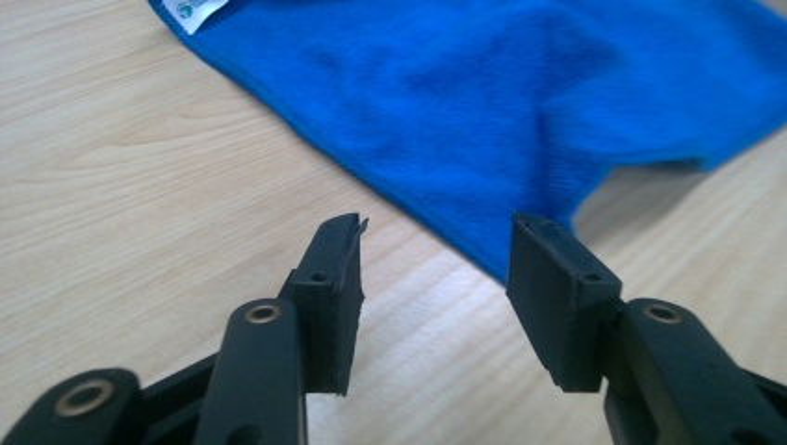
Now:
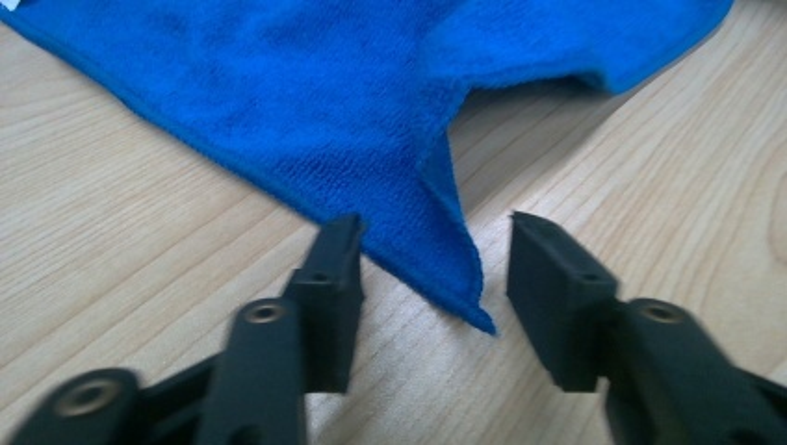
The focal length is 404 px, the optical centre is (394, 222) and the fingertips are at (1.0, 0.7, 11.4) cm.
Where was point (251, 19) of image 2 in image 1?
[390, 64]
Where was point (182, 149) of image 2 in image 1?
[339, 171]
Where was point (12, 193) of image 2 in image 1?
[204, 192]
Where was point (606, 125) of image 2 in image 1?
[693, 194]
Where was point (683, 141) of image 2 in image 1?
[761, 217]
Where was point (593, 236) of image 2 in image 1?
[685, 289]
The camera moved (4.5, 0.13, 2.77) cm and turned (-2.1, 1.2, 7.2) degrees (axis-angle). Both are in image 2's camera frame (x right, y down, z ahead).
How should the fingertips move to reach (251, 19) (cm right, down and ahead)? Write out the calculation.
In image 1: (390, 64)
Lens distortion: small
Corrected for the turn = (390, 64) rotated by (2.1, -1.2, -7.2) degrees = (360, 49)
Parallax in x = 360 - 251 = 109 px
Pixels from centre = 360 - 394 = -34 px
Depth = (focal length * move right - pixels from centre * move ahead) / parallax = (404 * 4.5 - (-34) * 2.77) / 109 = (1818 - (-94.18)) / 109 = 1912.18 / 109 = 17.5 cm
Right of the camera = (x - centre x) * depth / focal length = (251 - 394) * 17.5 / 404 = -6.2 cm
Down from the camera = (y - centre y) * depth / focal length = (19 - 222) * 17.5 / 404 = -8.8 cm
From the fingertips = (right, down, depth) - fingertips = (-6.2, -8.8, 17.5) - (1.0, 0.7, 11.4) = (-7.2, -9.5, 6.1) cm
Would closing now pinch that exact spot? no
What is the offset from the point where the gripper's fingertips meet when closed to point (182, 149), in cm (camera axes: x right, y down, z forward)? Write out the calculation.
In image 1: (339, 171)
Lens distortion: small
Corrected for the turn = (339, 171) rotated by (2.1, -1.2, -7.2) degrees = (323, 164)
Parallax in x = 323 - 182 = 141 px
Pixels from centre = 323 - 394 = -71 px
Depth = (focal length * move right - pixels from centre * move ahead) / parallax = (404 * 4.5 - (-71) * 2.77) / 141 = (1818 - (-196.67)) / 141 = 2014.67 / 141 = 14.3 cm
Right of the camera = (x - centre x) * depth / focal length = (182 - 394) * 14.3 / 404 = -7.5 cm
Down from the camera = (y - centre y) * depth / focal length = (149 - 222) * 14.3 / 404 = -2.6 cm
From the fingertips = (right, down, depth) - fingertips = (-7.5, -2.6, 14.3) - (1.0, 0.7, 11.4) = (-8.5, -3.3, 2.9) cm
Would closing now pinch that exact spot? no
